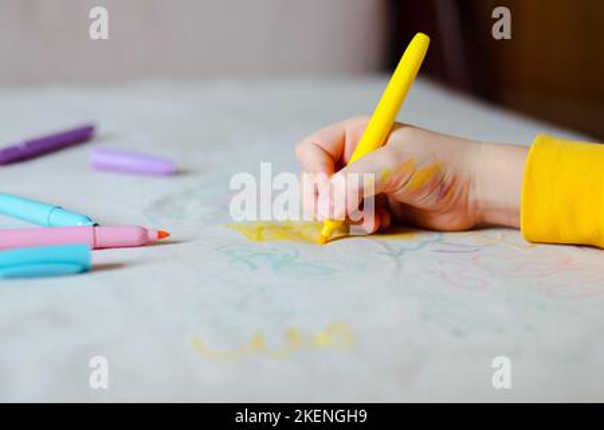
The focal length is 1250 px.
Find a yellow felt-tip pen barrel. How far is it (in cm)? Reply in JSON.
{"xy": [387, 110], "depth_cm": 67.2}
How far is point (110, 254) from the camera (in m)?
0.63
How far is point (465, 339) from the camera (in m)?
0.56
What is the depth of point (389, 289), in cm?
59.6
